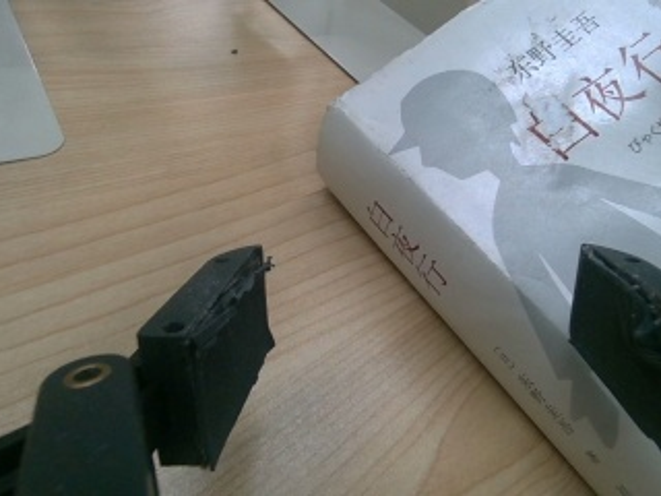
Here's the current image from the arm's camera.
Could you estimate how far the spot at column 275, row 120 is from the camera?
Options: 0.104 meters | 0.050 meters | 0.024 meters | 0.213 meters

0.213 meters

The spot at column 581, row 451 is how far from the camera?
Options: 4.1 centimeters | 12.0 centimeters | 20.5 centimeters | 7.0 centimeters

12.0 centimeters

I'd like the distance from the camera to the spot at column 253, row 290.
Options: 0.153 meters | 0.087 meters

0.087 meters

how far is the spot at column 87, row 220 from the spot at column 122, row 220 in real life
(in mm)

11 millimeters

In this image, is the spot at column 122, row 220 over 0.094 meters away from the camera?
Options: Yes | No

Yes

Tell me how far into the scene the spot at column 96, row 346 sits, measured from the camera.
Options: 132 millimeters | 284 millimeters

132 millimeters

